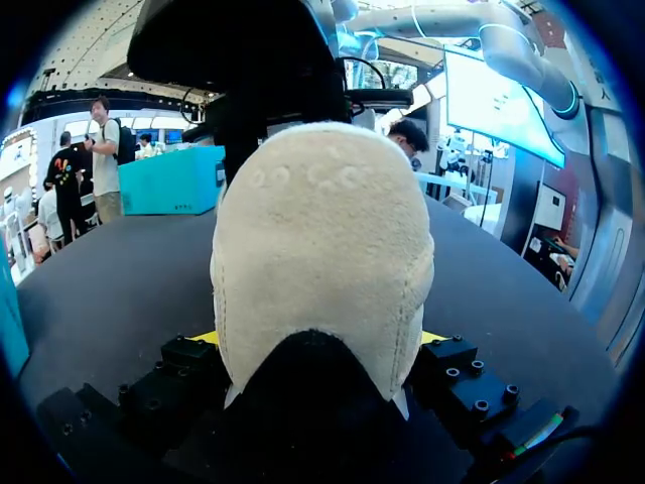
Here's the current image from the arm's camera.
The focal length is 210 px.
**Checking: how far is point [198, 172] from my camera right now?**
Around 358mm.

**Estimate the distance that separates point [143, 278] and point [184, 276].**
Around 56mm.

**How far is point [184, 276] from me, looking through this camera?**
Around 189mm.

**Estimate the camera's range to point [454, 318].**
Around 152mm.

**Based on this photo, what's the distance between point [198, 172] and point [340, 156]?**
Around 415mm.

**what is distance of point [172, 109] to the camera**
Around 4987mm.

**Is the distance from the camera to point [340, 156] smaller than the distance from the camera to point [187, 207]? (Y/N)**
Y.

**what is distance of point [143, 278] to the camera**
Around 174mm.

